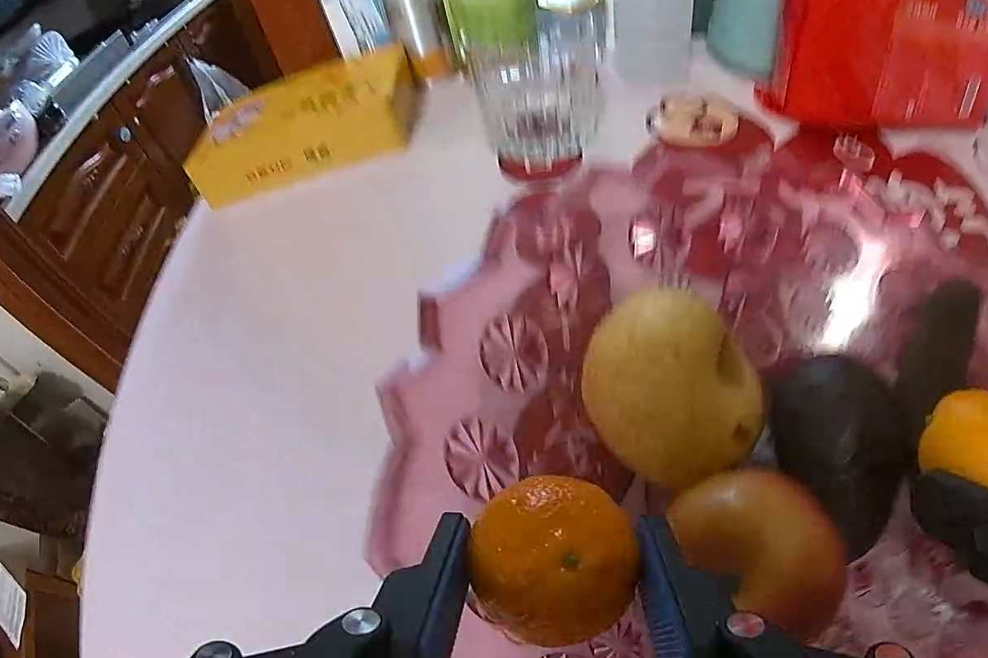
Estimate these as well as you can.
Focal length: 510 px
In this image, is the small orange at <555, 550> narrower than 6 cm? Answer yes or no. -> Yes
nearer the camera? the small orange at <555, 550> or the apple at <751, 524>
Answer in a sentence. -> Checking the small orange at <555, 550> against the apple at <751, 524>, the one with less depth is the small orange.
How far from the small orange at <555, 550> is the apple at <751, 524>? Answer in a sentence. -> The Euclidean distance from the apple at <751, 524> to the small orange at <555, 550> measures 7 cm.
